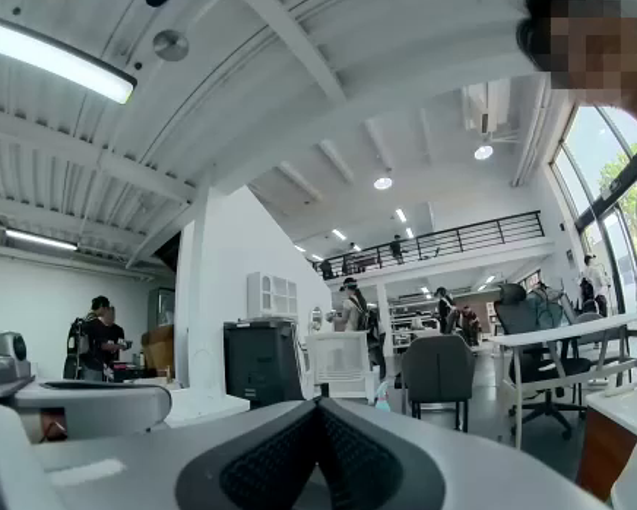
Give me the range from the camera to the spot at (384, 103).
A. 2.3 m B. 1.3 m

B.

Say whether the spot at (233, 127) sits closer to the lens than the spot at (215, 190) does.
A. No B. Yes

B.

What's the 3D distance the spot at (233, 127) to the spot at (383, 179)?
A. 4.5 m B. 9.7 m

A.

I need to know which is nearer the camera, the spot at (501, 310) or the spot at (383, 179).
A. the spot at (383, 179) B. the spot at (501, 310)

B.

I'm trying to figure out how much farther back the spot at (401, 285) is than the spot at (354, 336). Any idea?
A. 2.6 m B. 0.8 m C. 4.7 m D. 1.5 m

C.

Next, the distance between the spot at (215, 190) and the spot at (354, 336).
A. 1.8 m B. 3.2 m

A.

